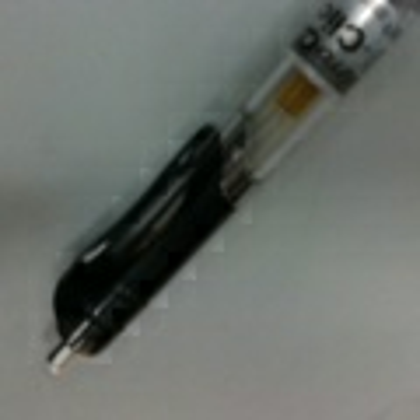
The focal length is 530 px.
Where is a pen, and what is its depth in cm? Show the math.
Pixel: (117, 278)
Opposite edges: (189, 142), (242, 193)
Size in pixels = √((242 - 189)² + (193 - 142)²) = 74 px
Actual size ≈ 1.3 cm
Distance = focal length · actual size / size in pixels = 530 · 1.3 / 74 = 9.3 cm
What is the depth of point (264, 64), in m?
0.094
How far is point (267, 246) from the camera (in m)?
0.106
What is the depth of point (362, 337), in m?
0.113
